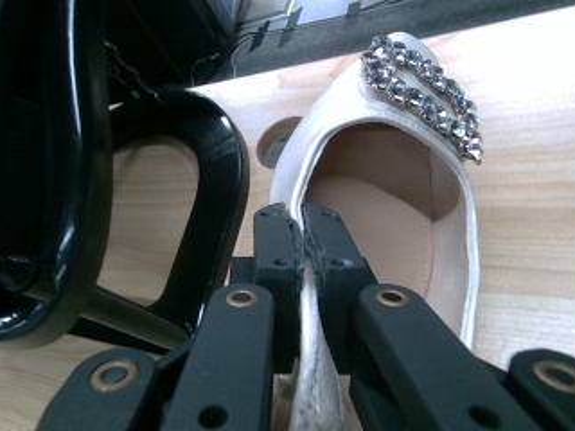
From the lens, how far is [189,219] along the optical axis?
0.924ft

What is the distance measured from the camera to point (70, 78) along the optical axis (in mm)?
164

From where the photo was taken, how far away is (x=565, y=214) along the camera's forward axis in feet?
0.65

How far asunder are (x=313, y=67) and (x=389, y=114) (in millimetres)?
217

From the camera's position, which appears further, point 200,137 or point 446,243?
point 200,137

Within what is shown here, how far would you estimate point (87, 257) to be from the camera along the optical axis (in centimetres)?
16.0

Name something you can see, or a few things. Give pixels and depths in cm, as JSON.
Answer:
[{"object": "white shoe", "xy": [383, 180], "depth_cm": 17.2}]

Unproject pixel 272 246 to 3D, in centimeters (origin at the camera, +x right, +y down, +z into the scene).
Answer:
(-0.4, 0.7, 8.8)

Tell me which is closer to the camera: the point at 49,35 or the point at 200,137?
the point at 49,35

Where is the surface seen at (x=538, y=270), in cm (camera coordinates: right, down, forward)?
(11.7, 2.6, 19.0)

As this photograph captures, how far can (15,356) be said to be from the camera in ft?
0.99

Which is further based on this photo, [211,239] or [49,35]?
[211,239]

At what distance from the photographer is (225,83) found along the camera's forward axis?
0.37m

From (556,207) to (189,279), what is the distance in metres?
0.21

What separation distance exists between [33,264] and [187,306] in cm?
11.0

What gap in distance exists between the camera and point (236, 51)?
161.3 cm

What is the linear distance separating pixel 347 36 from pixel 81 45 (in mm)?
1362

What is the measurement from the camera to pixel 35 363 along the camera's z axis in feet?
0.95
